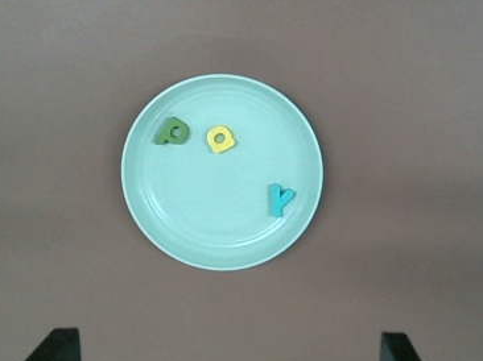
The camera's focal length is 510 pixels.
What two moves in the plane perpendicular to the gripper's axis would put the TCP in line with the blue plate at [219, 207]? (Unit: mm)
Left by 37 millimeters; down by 35 millimeters
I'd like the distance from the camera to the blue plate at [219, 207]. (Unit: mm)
534 millimeters
